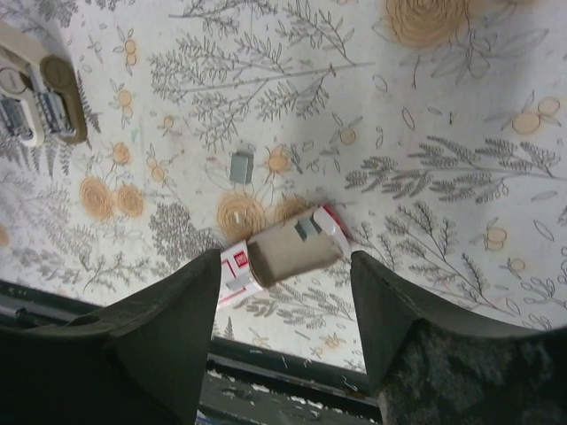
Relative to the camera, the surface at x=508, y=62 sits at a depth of 16.4 centimeters.
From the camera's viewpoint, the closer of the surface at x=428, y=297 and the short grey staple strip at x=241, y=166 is the surface at x=428, y=297.
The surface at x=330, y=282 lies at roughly 23.8 centimeters from the camera.
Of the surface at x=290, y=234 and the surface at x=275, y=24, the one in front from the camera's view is the surface at x=275, y=24.
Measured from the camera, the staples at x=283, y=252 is 24.1 centimeters away.
